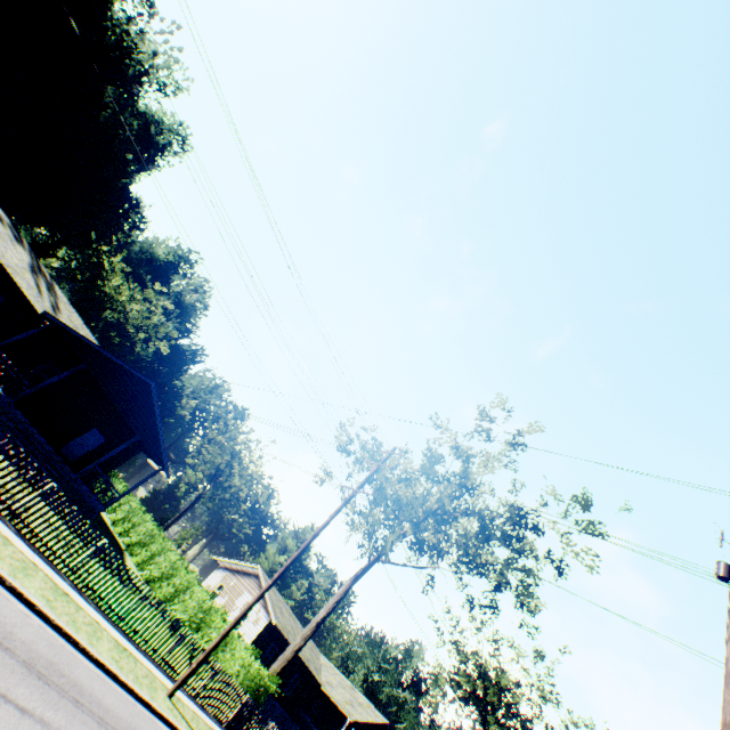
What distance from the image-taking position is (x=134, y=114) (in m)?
56.1

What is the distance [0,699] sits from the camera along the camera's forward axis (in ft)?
16.8

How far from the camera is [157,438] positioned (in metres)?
22.4

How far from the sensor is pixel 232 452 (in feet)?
215

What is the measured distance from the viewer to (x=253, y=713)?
15.9m

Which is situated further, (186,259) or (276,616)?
(186,259)

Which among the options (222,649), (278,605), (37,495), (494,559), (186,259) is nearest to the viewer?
(37,495)

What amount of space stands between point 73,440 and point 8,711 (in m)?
23.0

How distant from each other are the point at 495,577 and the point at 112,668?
60.9 ft

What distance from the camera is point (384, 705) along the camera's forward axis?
72.9m

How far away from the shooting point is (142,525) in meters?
29.2

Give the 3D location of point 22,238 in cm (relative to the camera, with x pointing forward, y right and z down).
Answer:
(2456, -2307, -848)

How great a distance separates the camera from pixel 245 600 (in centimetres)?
3359

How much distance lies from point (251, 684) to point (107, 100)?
49.2 m

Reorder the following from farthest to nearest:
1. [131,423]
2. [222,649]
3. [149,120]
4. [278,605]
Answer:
[149,120] → [278,605] → [131,423] → [222,649]

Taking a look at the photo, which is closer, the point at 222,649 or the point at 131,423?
the point at 222,649

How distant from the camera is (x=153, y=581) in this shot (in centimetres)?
2334

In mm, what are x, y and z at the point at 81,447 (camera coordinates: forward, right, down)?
(23844, -18516, 5402)

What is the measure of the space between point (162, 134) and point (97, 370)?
5624 centimetres

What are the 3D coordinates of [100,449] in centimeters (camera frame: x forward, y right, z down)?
(2453, -1775, 571)

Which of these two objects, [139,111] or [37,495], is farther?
[139,111]

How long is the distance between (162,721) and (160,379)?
60.8m

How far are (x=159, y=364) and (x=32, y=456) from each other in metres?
53.3
